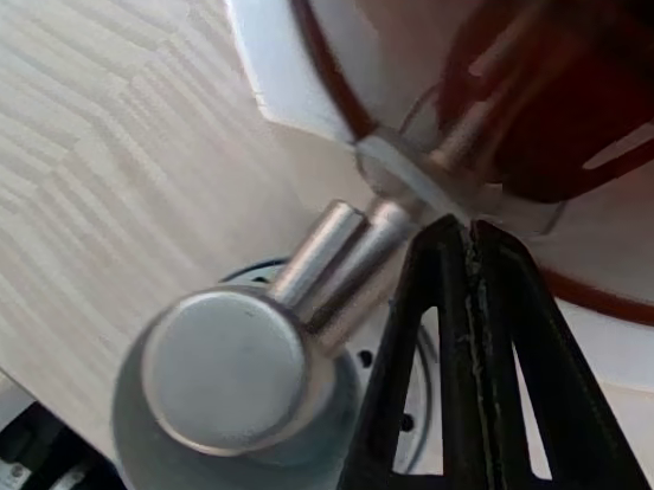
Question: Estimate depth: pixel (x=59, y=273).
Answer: ~15 inches

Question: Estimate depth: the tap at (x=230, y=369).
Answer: ~4 inches

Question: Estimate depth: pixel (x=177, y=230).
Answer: ~15 inches

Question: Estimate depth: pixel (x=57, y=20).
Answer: ~16 inches

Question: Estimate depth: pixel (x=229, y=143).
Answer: ~15 inches

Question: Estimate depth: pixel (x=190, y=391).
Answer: ~4 inches

